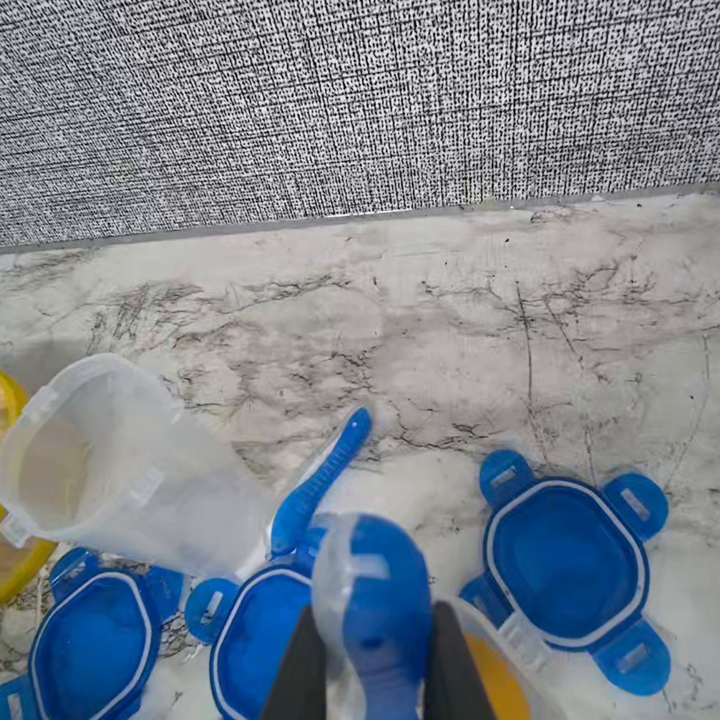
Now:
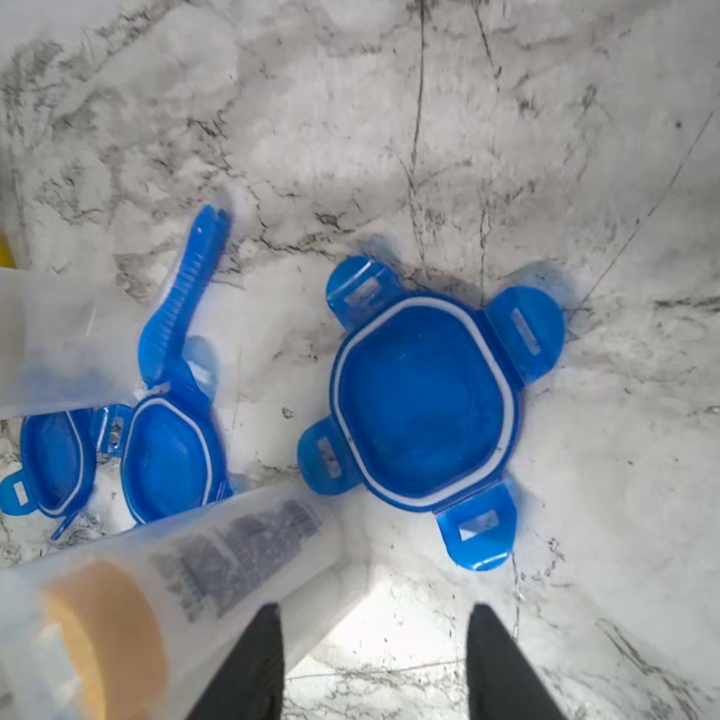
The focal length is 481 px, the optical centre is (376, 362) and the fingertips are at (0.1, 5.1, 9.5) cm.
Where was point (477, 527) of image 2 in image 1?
[630, 661]
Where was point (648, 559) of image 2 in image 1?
out of view
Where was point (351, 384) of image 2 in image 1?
[502, 547]
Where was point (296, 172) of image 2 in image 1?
[434, 396]
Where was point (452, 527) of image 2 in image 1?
[609, 663]
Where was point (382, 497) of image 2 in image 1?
[543, 640]
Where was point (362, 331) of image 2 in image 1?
[508, 504]
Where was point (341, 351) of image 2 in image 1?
[491, 520]
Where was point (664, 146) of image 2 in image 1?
[687, 406]
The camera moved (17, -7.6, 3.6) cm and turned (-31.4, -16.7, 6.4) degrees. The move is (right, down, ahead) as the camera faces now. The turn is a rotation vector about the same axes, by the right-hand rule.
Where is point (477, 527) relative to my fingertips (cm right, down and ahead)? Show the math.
In image 1: (630, 661)
Lens distortion: small
With the camera's turn undone = (630, 661) rotated by (31.4, 16.7, -6.4) degrees = (805, 355)
Parallax in x = 805 − 477 = 328 px
Pixels from centre = 805 − 376 = 429 px
Depth = (focal length × move right − pixels from centre × move ahead) / parallax = (481 × 17 − 429 × 3.6) / 328 = (8177 − 1544.4) / 328 = 6632.6 / 328 = 20.2 cm
Right of the camera ≈ 4.3 cm
Down from the camera ≈ 6.5 cm
Offset = (right, down, depth) − fingertips = (4.3, 6.5, 20.2) − (0.1, 5.1, 9.5) = (4.2, 1.4, 10.7) cm
Is that point where the fingertips would close? no
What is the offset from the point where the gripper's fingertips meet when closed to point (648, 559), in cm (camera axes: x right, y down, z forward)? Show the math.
In image 1: out of view, so can't triangulate
Estimated depth ≈ 17.1 cm
Right of the camera ≈ 9.7 cm
Down from the camera ≈ 6.5 cm
Offset = (right, down, depth) − fingertips = (9.7, 6.5, 17.1) − (0.1, 5.1, 9.5) = (9.6, 1.4, 7.6) cm
Is that point where the fingertips would close? no
